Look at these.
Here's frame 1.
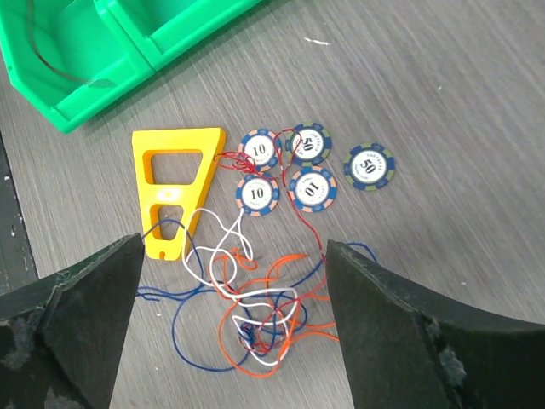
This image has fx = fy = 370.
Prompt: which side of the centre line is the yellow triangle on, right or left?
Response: Left

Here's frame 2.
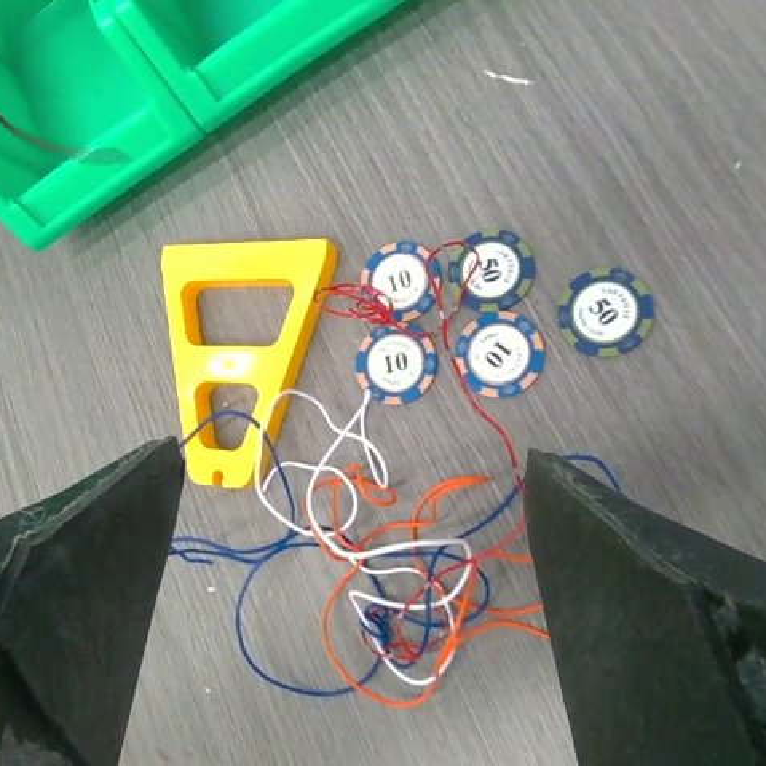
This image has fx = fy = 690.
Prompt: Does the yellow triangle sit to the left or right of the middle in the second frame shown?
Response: Left

